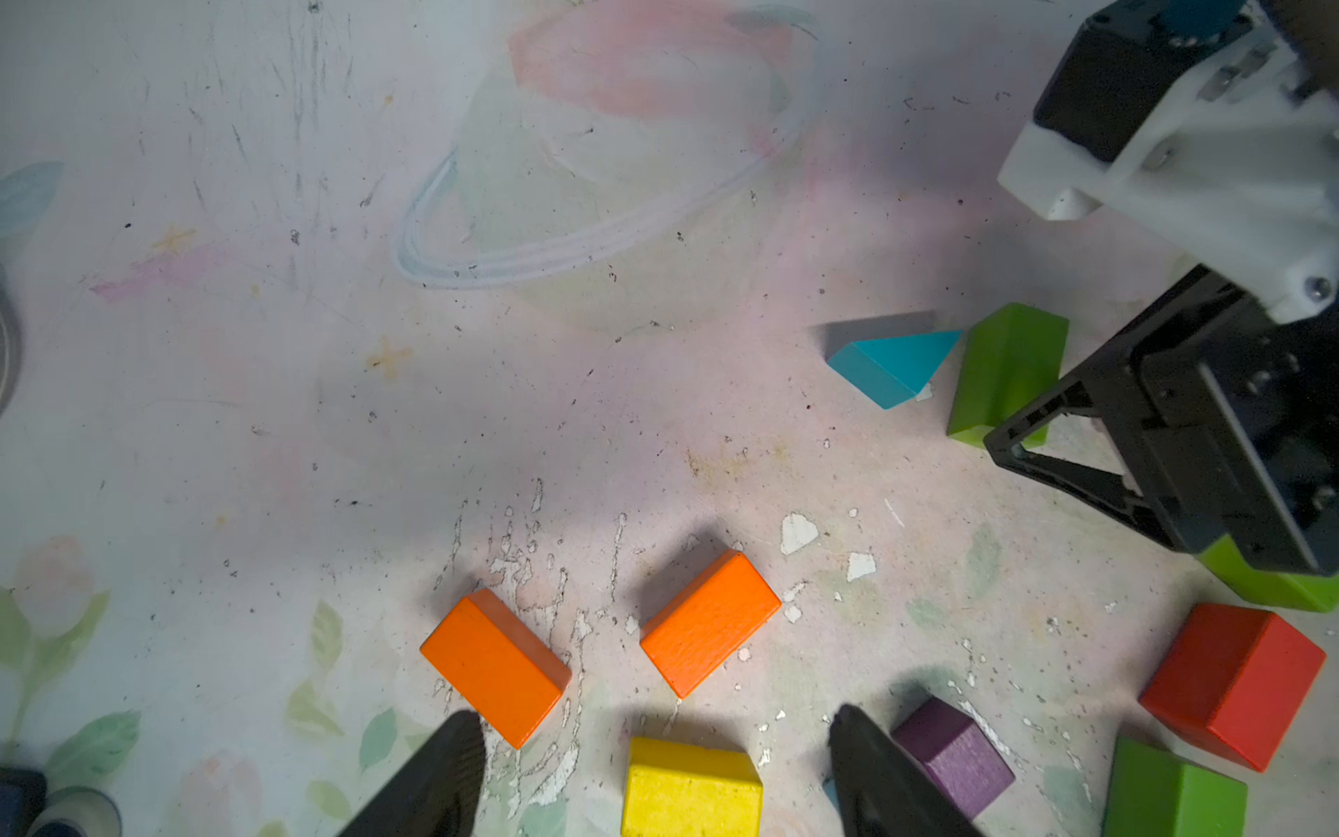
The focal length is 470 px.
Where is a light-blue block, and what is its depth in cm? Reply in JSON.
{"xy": [890, 367], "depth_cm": 22.1}
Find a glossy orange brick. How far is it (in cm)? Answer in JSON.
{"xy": [485, 652], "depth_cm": 20.3}
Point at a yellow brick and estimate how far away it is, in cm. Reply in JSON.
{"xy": [694, 789], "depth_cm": 19.7}
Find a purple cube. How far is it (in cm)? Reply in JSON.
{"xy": [946, 742], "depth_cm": 20.2}
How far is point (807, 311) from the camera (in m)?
0.25
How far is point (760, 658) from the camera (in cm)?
23.1
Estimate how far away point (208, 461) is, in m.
0.24
